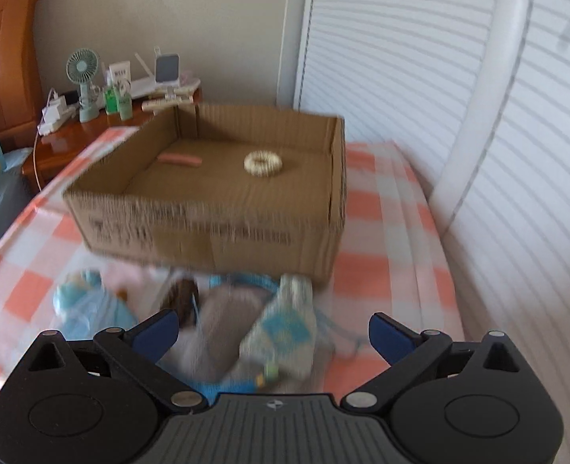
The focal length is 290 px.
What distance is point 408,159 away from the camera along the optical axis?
0.486 metres

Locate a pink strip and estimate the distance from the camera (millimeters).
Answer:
(180, 159), 377 millimeters

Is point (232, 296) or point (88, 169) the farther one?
point (88, 169)

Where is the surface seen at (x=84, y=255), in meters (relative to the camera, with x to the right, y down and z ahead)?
(-0.216, 0.024, 0.267)

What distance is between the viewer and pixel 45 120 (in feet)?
1.931

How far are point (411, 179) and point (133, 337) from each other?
432 mm

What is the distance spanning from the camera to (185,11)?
0.706 m

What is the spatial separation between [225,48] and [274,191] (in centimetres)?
77.0

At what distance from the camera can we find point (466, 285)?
1.121 ft

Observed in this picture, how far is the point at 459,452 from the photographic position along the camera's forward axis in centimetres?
3.5

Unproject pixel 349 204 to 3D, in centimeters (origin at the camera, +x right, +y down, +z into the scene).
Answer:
(7.9, -3.4, 35.8)

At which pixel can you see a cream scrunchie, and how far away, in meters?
(263,163), 0.370 meters

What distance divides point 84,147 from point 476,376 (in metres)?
0.741

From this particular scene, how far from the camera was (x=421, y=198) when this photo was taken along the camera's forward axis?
386 millimetres

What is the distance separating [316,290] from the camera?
25.9 centimetres

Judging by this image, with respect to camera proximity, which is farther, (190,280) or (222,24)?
(222,24)

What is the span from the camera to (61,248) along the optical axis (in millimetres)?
270

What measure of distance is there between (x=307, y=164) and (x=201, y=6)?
29.69 inches

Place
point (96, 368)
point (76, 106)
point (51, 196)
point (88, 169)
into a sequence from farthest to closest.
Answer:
point (76, 106)
point (51, 196)
point (88, 169)
point (96, 368)
